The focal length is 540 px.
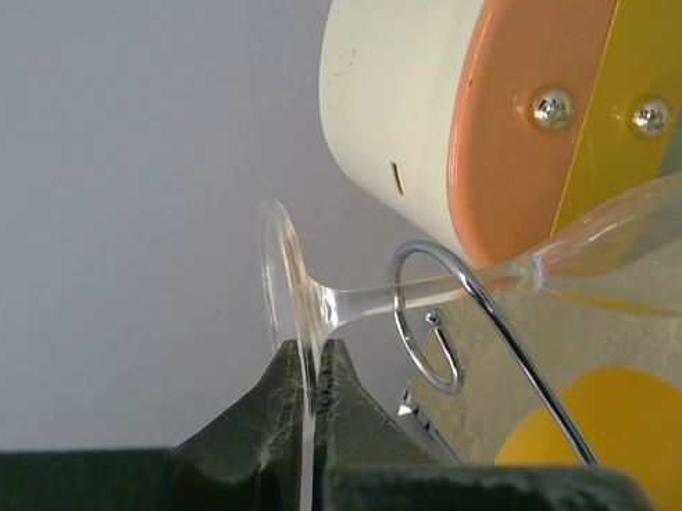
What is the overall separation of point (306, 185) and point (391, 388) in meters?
0.365

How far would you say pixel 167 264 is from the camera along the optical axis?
20.67 inches

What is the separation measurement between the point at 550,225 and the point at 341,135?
6.19 inches

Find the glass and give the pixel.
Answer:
(360, 299)

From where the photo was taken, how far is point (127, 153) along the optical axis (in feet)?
1.498

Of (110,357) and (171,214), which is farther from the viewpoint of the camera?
(110,357)

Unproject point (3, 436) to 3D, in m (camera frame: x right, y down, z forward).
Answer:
(-0.340, 0.183, 0.540)

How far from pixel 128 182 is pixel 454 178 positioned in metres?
0.313

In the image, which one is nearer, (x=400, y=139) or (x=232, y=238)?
(x=400, y=139)

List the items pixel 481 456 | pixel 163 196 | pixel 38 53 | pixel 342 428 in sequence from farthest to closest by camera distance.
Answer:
pixel 163 196
pixel 38 53
pixel 342 428
pixel 481 456

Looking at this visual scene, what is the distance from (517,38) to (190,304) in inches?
16.49

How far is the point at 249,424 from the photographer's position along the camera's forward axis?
87 millimetres

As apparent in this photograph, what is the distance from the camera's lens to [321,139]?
1.729 ft

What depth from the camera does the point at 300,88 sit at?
49.1cm

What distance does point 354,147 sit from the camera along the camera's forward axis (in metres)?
0.372

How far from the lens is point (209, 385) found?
625 mm

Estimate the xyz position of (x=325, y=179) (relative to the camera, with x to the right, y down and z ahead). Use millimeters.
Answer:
(-15, -77, 551)

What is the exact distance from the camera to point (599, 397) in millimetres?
253
